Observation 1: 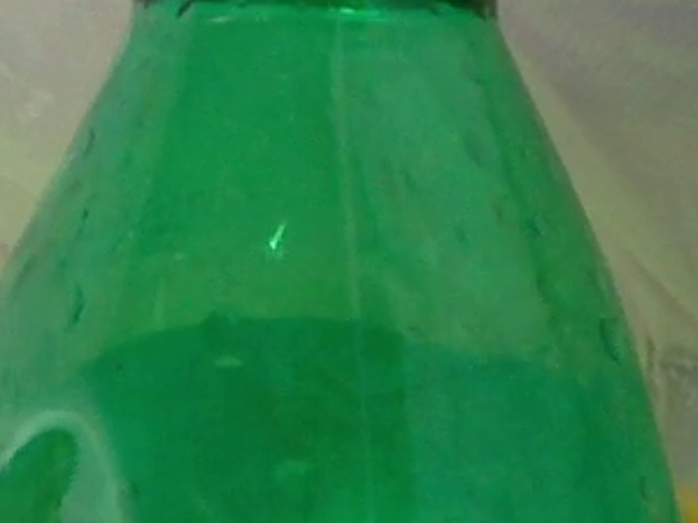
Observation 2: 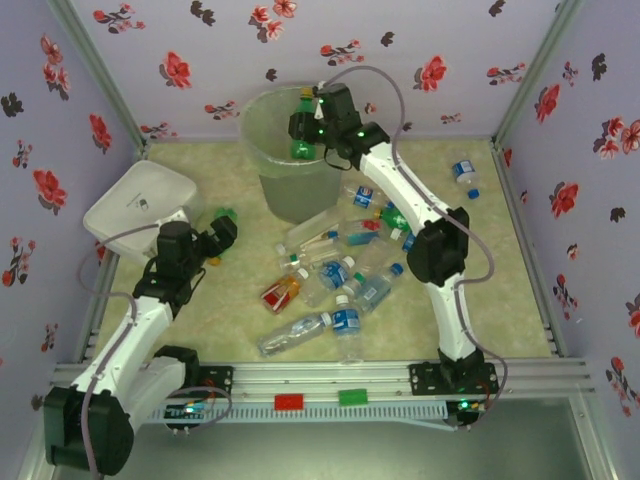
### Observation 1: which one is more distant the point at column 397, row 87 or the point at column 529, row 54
The point at column 529, row 54.

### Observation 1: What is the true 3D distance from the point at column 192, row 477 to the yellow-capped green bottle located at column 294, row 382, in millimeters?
Roughly 8 mm.

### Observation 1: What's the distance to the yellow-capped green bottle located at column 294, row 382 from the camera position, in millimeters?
Roughly 55 mm.

